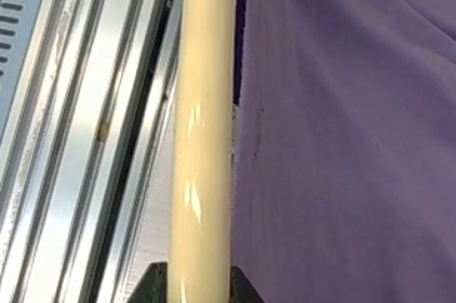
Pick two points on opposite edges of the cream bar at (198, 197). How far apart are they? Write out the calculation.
True span ≈ 1.2 cm
Opposite edges: (172, 197), (232, 198)
Span in pixels = √((232 - 172)² + (198 - 197)²) = 60 px
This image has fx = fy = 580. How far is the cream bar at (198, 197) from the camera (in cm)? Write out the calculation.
Depth = focal length × true span / span in pixels = 580 × 1.2 / 60 = 11.6 cm
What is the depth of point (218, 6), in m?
0.132
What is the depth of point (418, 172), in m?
0.318
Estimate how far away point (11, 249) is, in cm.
42.2
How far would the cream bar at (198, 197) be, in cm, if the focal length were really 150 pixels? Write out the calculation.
Depth = focal length × true span / span in pixels = 150 × 1.2 / 60 = 3.0 cm
